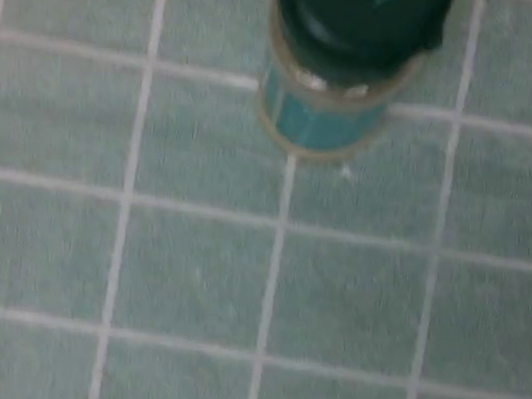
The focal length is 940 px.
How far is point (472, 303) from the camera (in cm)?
28.8
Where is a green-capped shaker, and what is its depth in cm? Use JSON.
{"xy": [351, 31], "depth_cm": 18.7}
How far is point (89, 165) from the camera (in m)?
0.29
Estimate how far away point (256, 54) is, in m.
0.29
